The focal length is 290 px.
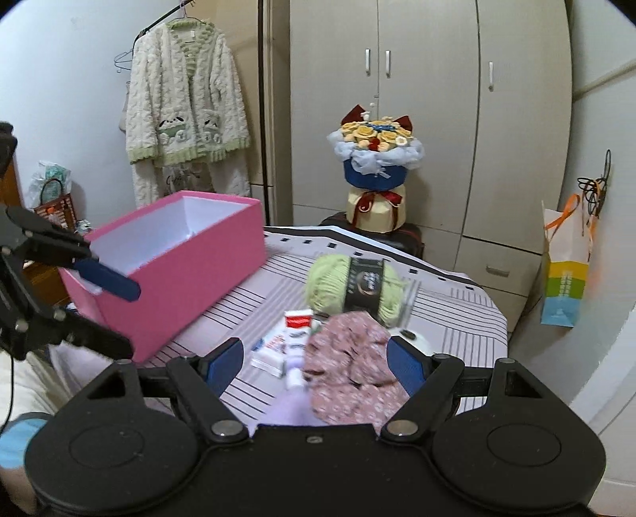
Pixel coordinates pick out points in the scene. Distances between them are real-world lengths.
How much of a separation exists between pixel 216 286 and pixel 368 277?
0.210 metres

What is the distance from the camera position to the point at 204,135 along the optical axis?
1099mm

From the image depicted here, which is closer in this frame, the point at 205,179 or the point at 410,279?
the point at 410,279

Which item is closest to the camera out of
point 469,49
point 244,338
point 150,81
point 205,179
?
point 244,338

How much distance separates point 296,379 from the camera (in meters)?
0.249

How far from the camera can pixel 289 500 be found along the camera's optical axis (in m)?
0.038

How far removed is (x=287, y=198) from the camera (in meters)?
1.422

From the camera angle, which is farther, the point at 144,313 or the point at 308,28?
the point at 308,28

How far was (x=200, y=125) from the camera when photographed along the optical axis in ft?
3.514

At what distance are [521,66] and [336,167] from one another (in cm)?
81.9

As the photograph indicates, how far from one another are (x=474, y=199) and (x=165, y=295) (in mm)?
997

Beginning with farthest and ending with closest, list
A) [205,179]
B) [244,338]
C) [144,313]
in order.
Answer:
[205,179]
[244,338]
[144,313]

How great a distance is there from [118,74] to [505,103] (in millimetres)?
1856

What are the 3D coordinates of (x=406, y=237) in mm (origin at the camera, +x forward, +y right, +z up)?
(930, 302, 122)

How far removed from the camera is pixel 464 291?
1.477 feet

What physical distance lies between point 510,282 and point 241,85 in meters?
1.461

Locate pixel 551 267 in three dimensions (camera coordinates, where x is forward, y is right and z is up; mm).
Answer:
(499, 523, 18)

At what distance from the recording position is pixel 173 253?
319mm

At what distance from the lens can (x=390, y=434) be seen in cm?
5.3

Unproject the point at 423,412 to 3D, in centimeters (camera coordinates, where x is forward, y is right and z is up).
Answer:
(6.1, 2.6, -3.2)

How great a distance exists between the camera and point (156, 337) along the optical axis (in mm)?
322

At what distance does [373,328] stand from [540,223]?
3.233 ft
